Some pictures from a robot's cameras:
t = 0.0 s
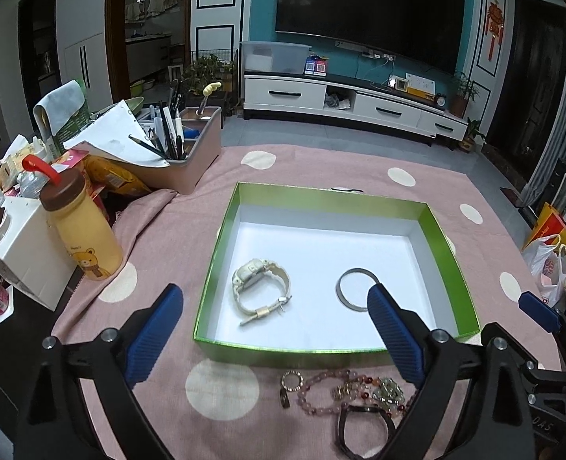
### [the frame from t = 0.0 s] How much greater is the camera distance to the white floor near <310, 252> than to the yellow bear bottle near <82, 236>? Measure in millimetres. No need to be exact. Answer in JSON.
{"result_mm": 118}

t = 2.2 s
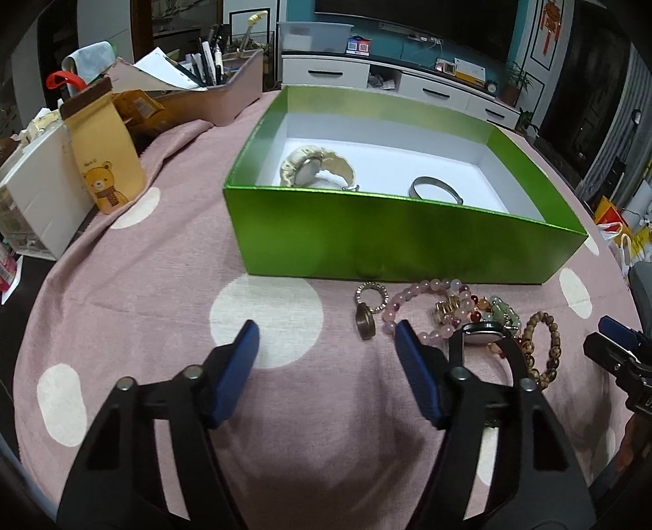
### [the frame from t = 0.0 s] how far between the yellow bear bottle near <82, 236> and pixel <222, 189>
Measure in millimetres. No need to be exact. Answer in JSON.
{"result_mm": 247}

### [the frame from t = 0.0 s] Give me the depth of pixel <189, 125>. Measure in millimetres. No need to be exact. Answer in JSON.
{"result_mm": 404}

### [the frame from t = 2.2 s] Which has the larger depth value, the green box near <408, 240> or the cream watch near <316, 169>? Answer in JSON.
{"result": "cream watch"}

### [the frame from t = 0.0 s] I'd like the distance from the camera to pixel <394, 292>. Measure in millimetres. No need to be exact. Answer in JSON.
{"result_mm": 285}

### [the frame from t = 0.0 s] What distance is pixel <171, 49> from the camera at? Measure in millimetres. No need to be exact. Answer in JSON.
{"result_mm": 2571}

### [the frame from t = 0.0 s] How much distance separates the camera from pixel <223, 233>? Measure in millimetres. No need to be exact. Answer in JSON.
{"result_mm": 248}

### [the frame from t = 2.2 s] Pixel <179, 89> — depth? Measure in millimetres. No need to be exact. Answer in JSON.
{"result_mm": 234}

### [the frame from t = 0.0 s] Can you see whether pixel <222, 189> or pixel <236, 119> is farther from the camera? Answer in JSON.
{"result": "pixel <236, 119>"}

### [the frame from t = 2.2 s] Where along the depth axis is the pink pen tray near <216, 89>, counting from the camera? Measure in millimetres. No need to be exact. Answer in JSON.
{"result_mm": 264}

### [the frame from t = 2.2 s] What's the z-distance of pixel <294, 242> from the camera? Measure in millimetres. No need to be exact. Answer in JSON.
{"result_mm": 138}

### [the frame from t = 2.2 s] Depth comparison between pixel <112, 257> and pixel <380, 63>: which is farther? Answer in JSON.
{"result": "pixel <380, 63>"}

